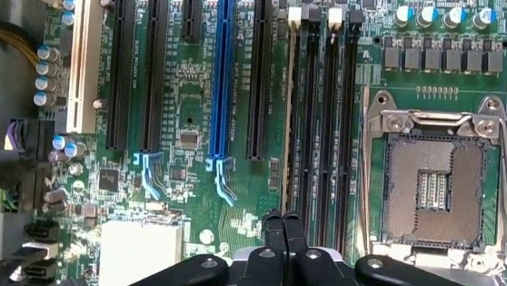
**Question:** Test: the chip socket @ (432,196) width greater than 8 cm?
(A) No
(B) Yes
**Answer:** (A) No

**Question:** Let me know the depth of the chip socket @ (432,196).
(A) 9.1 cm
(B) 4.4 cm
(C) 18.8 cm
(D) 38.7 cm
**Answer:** (C) 18.8 cm

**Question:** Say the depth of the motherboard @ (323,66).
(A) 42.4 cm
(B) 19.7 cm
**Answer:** (B) 19.7 cm

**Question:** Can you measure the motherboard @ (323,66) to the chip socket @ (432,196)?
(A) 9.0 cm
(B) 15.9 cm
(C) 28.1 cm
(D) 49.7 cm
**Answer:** (A) 9.0 cm

